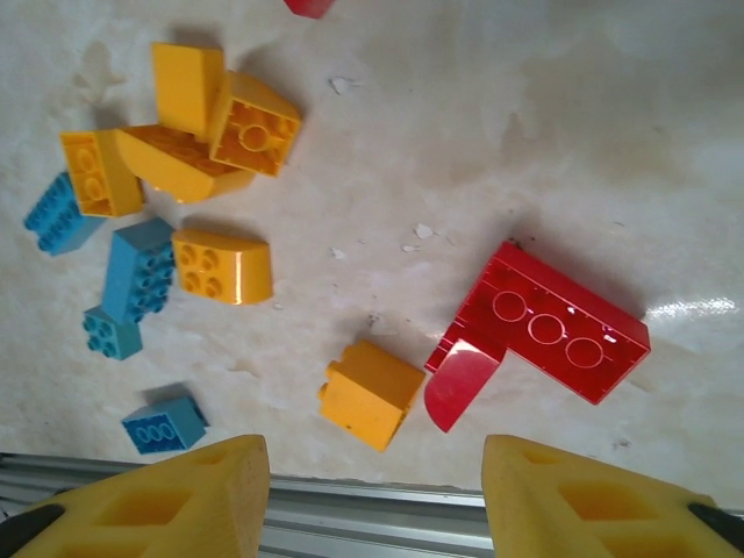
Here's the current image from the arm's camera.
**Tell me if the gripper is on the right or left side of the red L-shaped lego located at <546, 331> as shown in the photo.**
left

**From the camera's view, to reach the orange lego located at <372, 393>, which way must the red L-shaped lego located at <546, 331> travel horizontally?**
left

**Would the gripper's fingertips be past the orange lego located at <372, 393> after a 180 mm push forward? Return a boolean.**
true

